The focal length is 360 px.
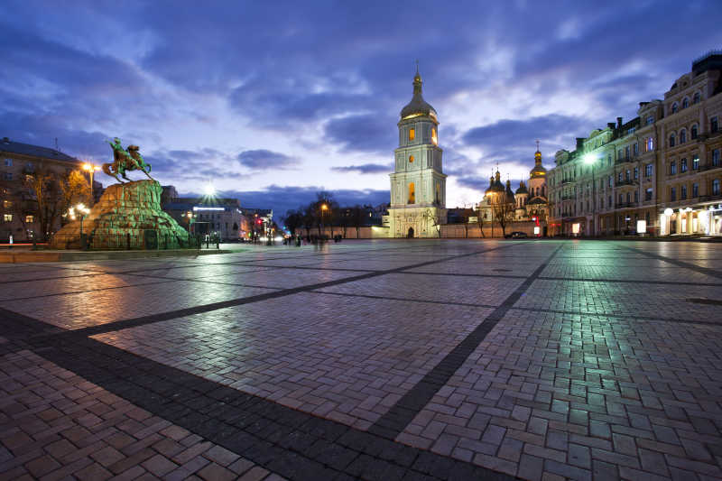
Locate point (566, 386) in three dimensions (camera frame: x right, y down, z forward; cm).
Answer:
(198, 141, 349)

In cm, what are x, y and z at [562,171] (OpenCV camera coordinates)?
(3944, -1359, 7056)

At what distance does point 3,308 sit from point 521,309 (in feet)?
33.9

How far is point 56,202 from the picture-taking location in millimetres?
44312

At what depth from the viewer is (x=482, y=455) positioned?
2.46 m

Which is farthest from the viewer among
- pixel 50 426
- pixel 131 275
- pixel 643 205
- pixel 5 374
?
pixel 643 205

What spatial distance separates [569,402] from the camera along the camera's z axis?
319 cm

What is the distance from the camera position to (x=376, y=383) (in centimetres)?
361

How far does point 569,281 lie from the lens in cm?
1032

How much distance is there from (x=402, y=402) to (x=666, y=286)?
363 inches

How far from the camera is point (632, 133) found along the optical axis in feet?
158

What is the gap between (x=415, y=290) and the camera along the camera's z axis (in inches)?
363

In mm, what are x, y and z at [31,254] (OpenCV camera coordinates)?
(-17422, 715, 19062)

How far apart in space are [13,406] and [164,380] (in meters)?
1.21

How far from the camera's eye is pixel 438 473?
7.51 feet

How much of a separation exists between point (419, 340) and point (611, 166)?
62091mm

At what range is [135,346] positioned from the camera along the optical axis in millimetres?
4887

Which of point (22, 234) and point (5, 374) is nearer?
point (5, 374)

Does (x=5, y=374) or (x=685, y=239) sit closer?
(x=5, y=374)

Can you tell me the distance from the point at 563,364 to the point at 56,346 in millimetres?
6500

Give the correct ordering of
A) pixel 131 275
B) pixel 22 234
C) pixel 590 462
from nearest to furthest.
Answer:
pixel 590 462 → pixel 131 275 → pixel 22 234

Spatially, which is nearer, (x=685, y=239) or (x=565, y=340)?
(x=565, y=340)

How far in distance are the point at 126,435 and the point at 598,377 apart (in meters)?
4.33
